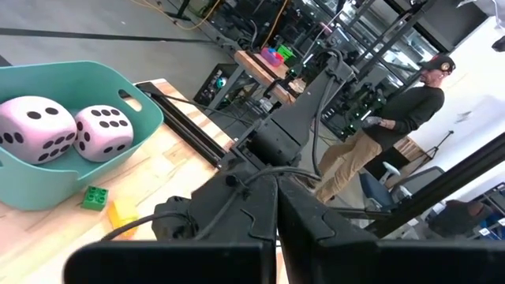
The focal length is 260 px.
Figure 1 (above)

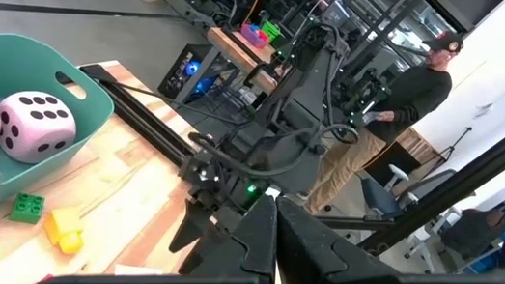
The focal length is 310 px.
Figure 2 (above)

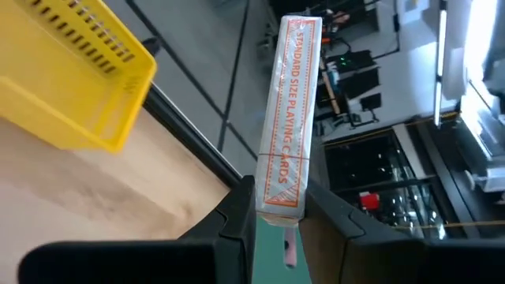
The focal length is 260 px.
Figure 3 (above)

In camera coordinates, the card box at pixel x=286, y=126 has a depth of 0.10 metres.
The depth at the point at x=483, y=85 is 3.29 metres.
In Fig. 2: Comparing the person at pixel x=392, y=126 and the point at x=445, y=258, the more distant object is the point at x=445, y=258.
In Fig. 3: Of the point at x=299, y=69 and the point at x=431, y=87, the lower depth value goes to the point at x=299, y=69.
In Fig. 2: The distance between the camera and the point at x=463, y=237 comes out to 3.42 metres.
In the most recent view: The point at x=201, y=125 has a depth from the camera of 1.94 metres.
